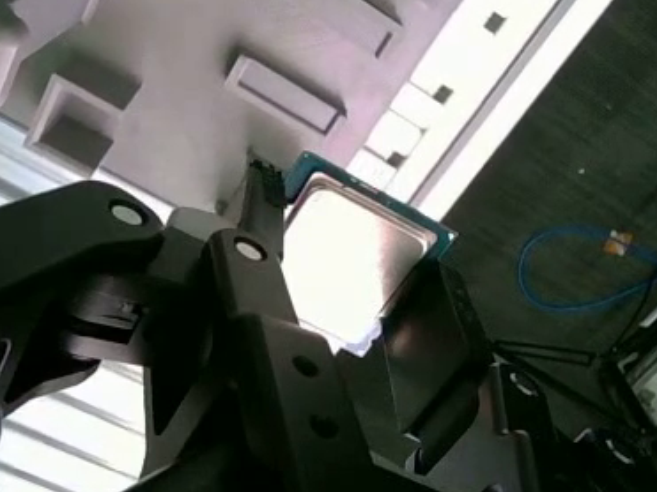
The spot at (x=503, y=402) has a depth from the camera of 112mm.
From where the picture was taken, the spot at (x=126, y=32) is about 327mm away.
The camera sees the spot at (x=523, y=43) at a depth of 345mm.
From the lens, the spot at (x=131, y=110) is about 344mm away.
